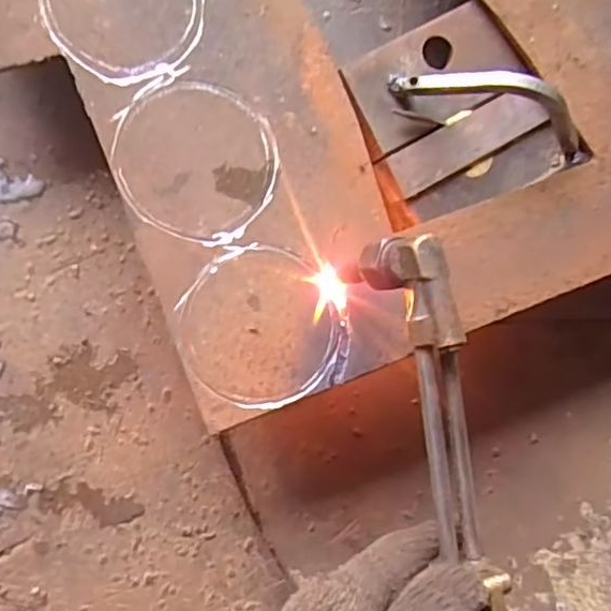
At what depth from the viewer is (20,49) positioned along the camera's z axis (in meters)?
0.350

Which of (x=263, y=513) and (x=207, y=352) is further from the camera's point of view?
(x=263, y=513)

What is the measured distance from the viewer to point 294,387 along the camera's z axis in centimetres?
37.0

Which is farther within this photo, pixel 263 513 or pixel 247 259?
pixel 263 513

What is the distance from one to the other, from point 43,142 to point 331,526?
320mm

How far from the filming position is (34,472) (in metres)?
0.395

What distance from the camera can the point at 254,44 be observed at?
0.371m

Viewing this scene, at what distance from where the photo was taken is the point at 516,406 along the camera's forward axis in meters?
0.467

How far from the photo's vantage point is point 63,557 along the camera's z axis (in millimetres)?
398

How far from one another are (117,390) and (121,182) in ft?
0.443

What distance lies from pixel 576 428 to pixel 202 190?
332 millimetres

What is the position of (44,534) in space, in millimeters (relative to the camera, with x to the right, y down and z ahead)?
(-162, 142, 396)

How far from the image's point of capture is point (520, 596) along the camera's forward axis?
46.5 cm

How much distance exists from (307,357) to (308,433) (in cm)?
9.3

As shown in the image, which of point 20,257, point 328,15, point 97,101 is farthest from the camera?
point 328,15

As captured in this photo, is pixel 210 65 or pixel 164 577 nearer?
pixel 210 65

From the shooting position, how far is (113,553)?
404 mm

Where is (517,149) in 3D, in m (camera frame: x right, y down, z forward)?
(0.138, -0.102, 0.410)

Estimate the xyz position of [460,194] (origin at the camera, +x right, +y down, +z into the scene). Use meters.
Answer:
(0.099, -0.071, 0.404)

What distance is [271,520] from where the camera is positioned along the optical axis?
439mm

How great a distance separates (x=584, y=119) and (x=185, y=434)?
329 millimetres

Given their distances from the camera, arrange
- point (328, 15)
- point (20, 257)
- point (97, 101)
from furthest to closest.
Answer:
point (328, 15) > point (20, 257) > point (97, 101)

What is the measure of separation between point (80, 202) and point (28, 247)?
0.043 metres
